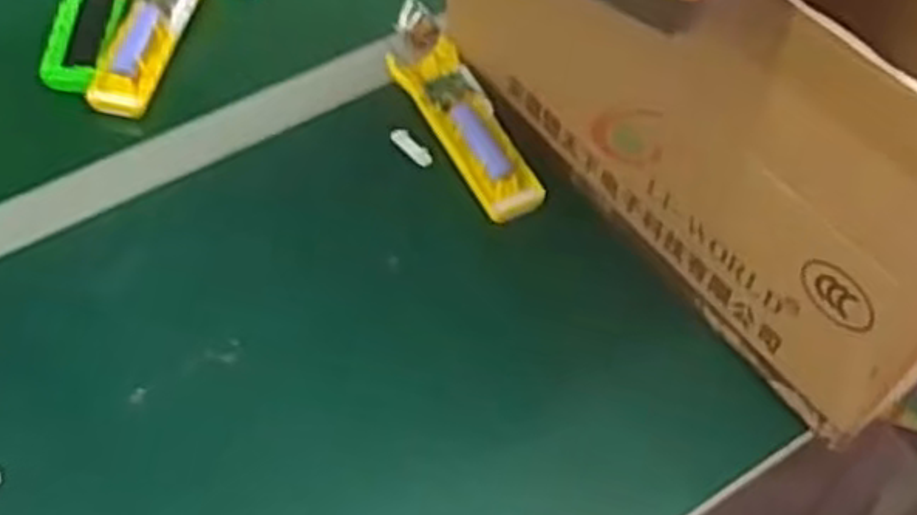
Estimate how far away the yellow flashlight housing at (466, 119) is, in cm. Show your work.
Endpoints: (417, 54), (528, 215)
True size ≈ 14.1 cm
Size in the image = √((528 − 417)² + (215 − 54)²) = 196 px
Focal length ≈ 980 px
Depth = focal length × true size ÷ size in the image = 980 × 14.1 ÷ 196 = 70.5 cm
